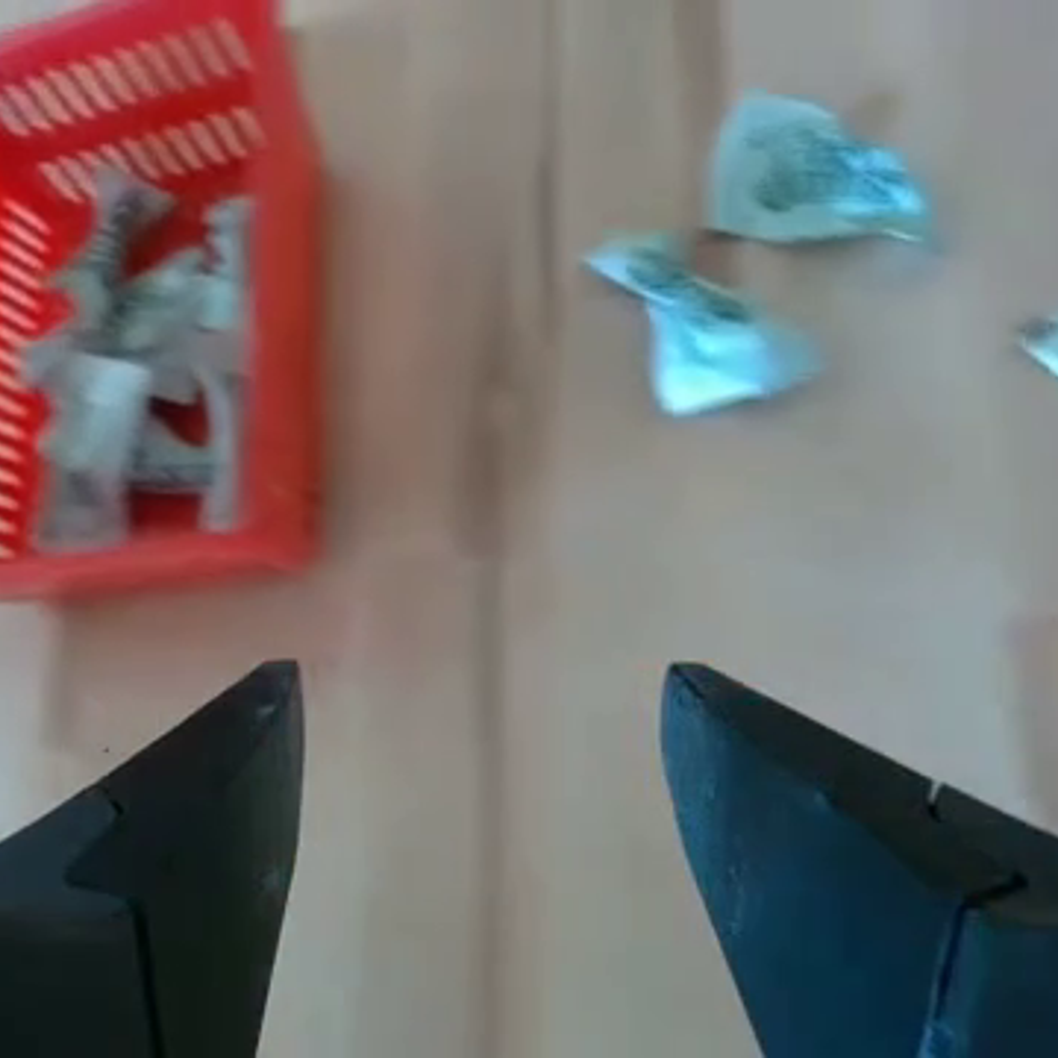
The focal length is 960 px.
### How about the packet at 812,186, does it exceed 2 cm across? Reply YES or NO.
YES

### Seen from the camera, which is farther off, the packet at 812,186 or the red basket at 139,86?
The red basket

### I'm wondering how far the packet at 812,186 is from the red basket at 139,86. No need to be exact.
17 cm

